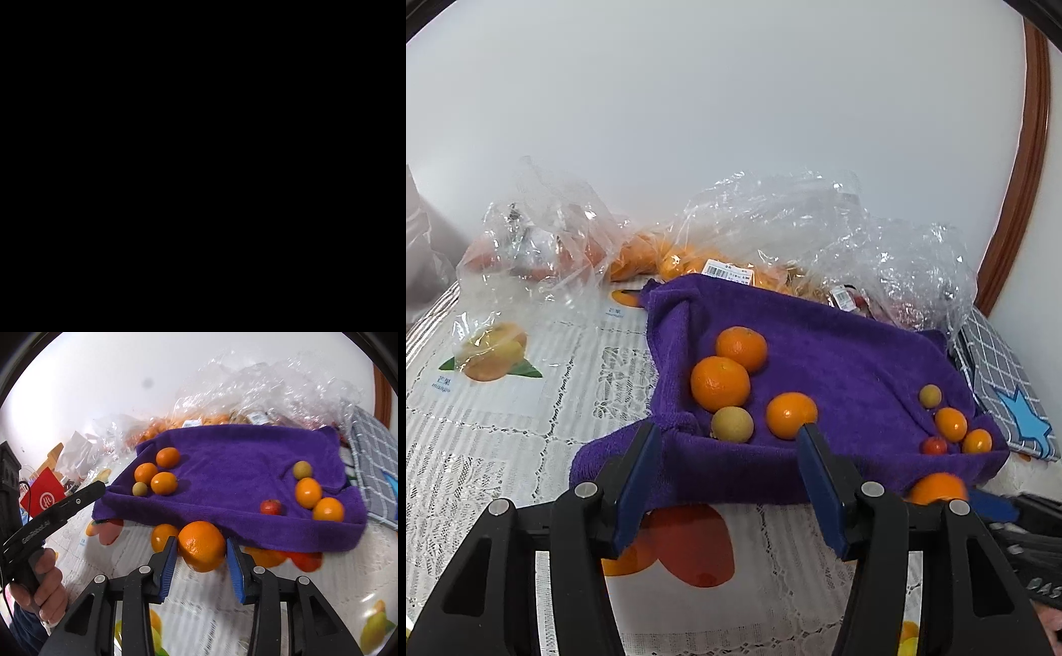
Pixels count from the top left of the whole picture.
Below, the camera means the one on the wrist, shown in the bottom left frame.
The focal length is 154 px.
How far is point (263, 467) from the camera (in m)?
0.207
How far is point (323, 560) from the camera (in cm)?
10.6
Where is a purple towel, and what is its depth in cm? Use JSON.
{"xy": [234, 471], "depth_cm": 21.5}
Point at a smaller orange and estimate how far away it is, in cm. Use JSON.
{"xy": [162, 536], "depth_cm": 13.9}
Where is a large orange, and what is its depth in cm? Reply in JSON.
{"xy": [202, 546], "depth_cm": 10.8}
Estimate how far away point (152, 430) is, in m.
0.376
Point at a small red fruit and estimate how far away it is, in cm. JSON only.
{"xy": [270, 507], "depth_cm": 13.7}
